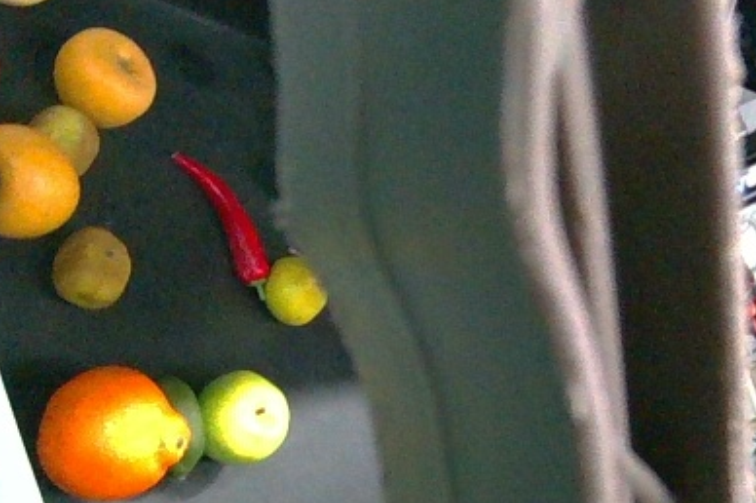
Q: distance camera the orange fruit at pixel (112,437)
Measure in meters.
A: It's roughly 0.516 meters from the lens.
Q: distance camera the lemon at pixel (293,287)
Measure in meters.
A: It's roughly 0.780 meters from the lens.
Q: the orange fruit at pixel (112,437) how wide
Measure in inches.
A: Best guess: 3.6 inches.
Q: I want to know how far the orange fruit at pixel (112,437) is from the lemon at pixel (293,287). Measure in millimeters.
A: approx 301 millimeters
